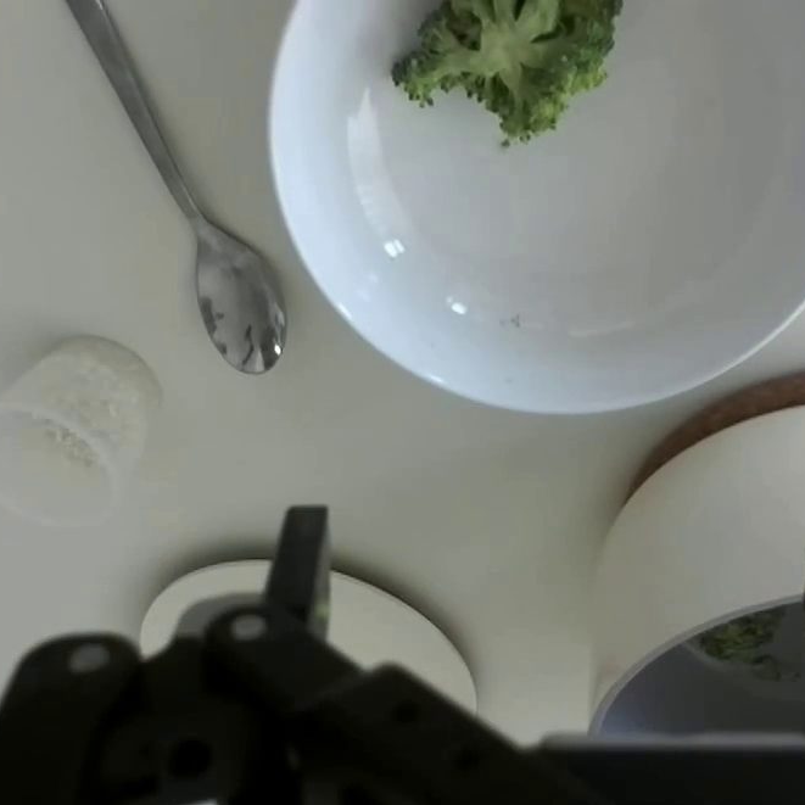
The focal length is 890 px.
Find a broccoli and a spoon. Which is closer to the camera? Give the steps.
Broccoli: at (514, 50), depth ≈ 27.1 cm
Spoon: at (238, 284), depth ≈ 37.3 cm
Compare the depths: 27.1 < 37.3
Closer: broccoli
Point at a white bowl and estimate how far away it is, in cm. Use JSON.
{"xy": [568, 269], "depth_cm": 34.1}
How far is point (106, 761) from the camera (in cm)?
9.6
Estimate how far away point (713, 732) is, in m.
0.426
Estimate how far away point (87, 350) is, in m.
0.408
